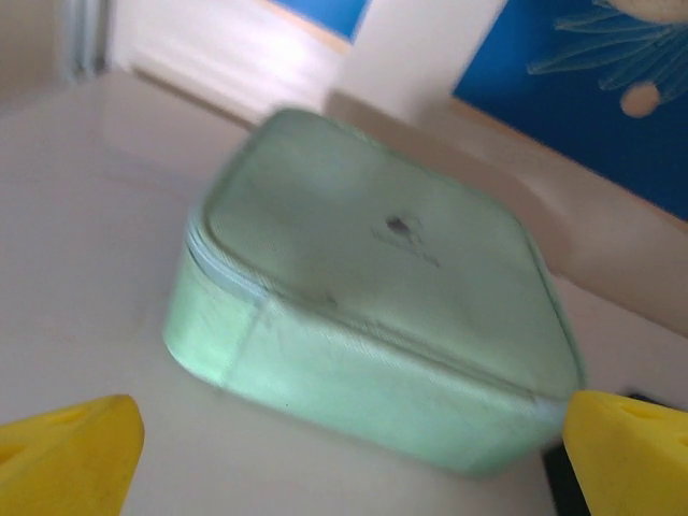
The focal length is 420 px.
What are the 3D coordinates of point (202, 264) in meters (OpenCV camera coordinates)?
(-0.068, 0.004, 0.201)

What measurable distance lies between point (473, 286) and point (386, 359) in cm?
9.9

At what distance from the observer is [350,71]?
47.7 cm

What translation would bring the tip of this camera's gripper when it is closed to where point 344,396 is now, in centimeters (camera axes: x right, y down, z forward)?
(-0.2, 4.1, 13.7)

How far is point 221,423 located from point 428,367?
4.67 inches

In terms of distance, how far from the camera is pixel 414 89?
0.481 m

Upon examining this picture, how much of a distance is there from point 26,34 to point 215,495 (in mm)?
447

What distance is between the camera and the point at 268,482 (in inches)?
8.76

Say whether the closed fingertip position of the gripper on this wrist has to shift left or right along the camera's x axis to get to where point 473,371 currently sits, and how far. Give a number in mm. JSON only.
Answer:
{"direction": "right", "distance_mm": 66}

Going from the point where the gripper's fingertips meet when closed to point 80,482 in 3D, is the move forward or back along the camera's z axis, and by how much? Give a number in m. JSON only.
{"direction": "back", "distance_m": 0.019}

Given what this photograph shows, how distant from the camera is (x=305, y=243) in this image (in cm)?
23.4

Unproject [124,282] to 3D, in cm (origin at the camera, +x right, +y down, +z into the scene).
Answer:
(-14.3, 1.6, 27.3)

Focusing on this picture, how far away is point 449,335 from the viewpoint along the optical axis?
9.10 inches

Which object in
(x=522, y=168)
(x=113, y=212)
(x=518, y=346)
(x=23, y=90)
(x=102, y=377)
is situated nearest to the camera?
(x=102, y=377)

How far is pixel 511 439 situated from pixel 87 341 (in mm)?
247

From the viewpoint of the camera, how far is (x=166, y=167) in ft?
1.248

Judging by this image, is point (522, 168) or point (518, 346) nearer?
point (518, 346)

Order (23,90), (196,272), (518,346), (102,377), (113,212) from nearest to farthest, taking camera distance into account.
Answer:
1. (196,272)
2. (102,377)
3. (518,346)
4. (113,212)
5. (23,90)

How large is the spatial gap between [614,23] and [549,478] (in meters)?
0.433

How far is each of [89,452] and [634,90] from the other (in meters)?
0.569

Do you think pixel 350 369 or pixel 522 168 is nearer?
pixel 350 369

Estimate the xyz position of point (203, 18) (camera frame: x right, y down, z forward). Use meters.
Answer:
(-0.155, -0.262, 0.460)

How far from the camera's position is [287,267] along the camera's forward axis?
21.4 cm

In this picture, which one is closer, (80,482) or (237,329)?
(80,482)

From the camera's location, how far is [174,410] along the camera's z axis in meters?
0.229

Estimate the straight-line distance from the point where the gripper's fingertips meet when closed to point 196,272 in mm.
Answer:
136

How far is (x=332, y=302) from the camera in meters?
0.211
